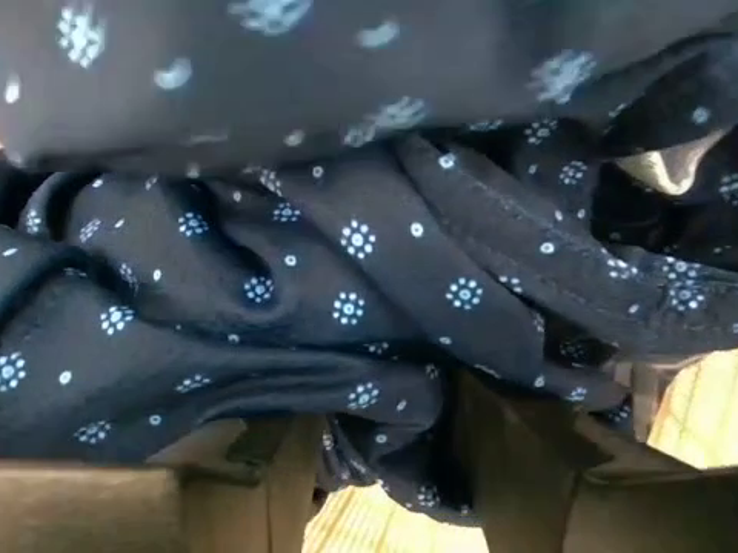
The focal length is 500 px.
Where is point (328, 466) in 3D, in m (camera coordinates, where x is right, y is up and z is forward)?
(-0.007, -0.034, 0.088)

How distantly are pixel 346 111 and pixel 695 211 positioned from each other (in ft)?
0.209

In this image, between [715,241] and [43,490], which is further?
[715,241]

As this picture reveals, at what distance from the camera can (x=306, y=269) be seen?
7.2cm

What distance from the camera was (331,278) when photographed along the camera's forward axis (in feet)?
0.237

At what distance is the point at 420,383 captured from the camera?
0.078 metres

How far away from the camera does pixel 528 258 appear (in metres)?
0.073

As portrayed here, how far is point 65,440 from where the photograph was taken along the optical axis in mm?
68

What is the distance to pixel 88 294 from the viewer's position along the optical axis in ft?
0.229

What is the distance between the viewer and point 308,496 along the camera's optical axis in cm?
8.3

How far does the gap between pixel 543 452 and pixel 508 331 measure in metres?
0.018

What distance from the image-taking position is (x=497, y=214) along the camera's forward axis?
70mm

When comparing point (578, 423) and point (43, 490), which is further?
point (578, 423)

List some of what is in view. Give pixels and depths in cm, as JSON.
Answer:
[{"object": "navy garment", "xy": [383, 415], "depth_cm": 7.7}, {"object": "navy cloth", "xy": [369, 307], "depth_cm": 7.3}]

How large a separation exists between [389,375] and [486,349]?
1.5 centimetres

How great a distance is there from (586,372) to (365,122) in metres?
0.054

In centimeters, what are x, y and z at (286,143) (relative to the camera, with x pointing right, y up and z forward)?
(-1.1, 1.7, 6.5)

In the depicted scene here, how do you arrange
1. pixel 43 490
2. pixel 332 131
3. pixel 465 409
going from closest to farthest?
1. pixel 43 490
2. pixel 332 131
3. pixel 465 409
